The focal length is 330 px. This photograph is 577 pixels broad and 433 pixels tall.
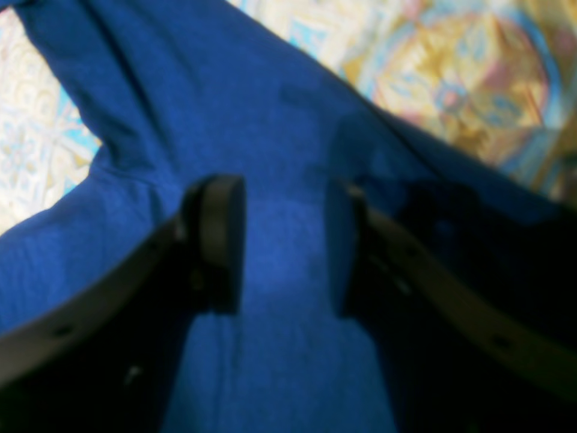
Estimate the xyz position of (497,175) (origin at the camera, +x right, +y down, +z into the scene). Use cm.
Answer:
(10.2, -2.0, 16.4)

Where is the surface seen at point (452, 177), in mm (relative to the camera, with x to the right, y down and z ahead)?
(84, -20, 172)

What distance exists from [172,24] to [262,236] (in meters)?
0.168

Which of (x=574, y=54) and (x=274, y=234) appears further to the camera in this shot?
(x=274, y=234)

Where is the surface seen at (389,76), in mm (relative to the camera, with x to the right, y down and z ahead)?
(55, -76, 181)

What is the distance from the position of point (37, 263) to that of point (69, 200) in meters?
0.083

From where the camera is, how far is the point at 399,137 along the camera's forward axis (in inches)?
7.13

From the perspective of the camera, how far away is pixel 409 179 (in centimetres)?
18.1

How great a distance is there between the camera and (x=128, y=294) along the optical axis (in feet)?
0.218

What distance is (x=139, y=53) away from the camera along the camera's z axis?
0.252 metres

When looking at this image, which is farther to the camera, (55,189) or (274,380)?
(55,189)

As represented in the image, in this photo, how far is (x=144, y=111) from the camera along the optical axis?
0.828ft

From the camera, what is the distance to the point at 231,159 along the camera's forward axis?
223 millimetres

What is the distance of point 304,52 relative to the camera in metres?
0.199

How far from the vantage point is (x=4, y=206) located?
34.1 cm

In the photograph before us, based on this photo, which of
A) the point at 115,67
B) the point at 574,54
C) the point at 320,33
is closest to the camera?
the point at 574,54

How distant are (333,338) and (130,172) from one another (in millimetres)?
199

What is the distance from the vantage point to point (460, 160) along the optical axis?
170 millimetres

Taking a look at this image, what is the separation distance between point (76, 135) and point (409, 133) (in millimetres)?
280

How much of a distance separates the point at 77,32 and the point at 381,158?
0.283 metres

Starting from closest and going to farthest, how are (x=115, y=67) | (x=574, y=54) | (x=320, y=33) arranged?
(x=574, y=54), (x=320, y=33), (x=115, y=67)

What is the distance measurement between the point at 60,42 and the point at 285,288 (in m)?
0.295

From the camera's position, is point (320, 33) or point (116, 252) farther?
point (116, 252)
